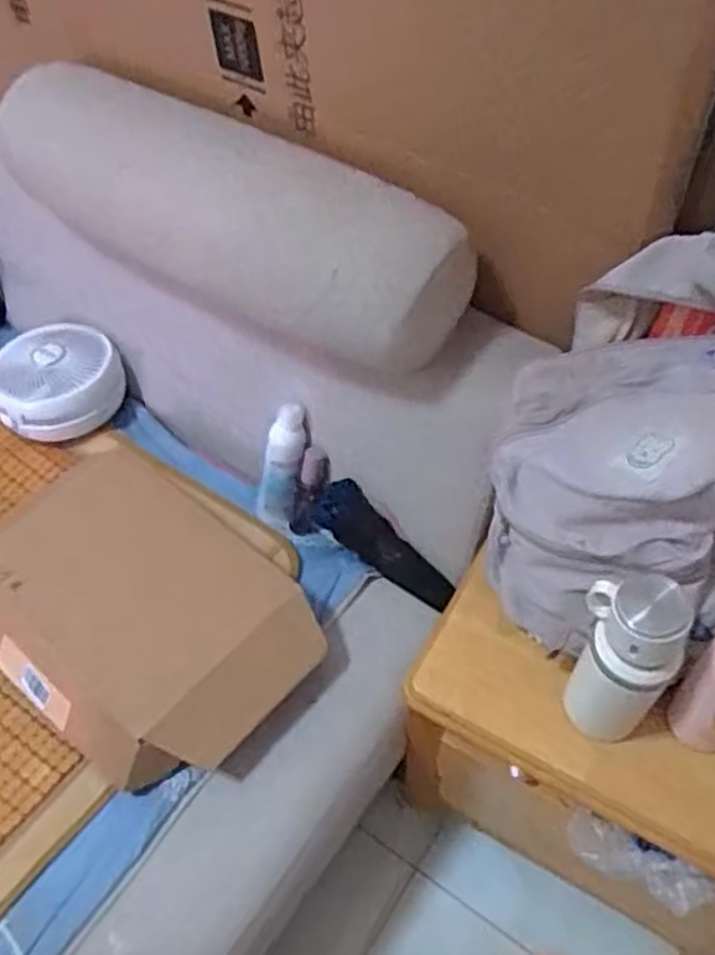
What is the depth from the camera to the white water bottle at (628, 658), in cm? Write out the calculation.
Edge pixels: (647, 574), (609, 742)
Physical size parallel to the image plane ≈ 16.5 cm
Size in pixels = √((647 − 609)² + (742 − 574)²) = 172 px
Focal length ≈ 790 px
Depth = focal length × physical size ÷ size in pixels = 790 × 16.5 ÷ 172 = 75.8 cm
